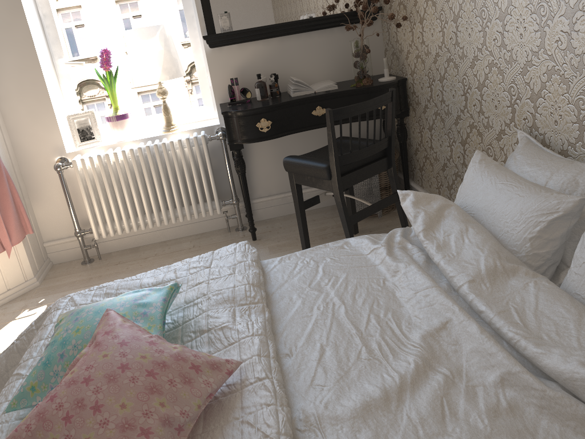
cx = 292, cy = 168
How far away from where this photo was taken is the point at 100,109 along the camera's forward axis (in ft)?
10.8

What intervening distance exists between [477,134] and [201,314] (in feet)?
4.94

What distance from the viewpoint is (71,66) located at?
3.15m

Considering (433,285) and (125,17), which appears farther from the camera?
(125,17)

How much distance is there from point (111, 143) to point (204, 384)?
241 cm

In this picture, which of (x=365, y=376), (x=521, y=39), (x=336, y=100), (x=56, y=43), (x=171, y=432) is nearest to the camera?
(x=171, y=432)

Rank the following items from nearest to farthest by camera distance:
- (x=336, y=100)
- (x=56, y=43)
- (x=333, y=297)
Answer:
(x=333, y=297), (x=336, y=100), (x=56, y=43)

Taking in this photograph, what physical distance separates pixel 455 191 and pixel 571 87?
108 cm

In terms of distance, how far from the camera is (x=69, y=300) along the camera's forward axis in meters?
1.64

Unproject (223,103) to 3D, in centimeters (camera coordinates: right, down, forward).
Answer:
(-43, -41, 316)

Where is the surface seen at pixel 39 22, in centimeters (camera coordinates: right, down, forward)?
(-154, -89, 307)

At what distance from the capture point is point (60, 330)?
1.25m

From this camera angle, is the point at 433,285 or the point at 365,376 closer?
the point at 365,376

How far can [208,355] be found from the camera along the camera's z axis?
1.10 metres

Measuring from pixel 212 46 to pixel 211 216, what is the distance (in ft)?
3.60

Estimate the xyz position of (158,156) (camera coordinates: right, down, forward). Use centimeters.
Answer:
(-80, -7, 303)

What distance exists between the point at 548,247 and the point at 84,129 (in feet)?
8.86

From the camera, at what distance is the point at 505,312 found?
3.86 feet

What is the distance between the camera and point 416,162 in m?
3.08

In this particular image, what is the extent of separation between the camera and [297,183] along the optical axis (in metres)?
2.59

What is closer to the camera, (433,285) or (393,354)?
(393,354)

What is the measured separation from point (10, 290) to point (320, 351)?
2338 millimetres

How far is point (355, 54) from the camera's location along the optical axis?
2972 millimetres
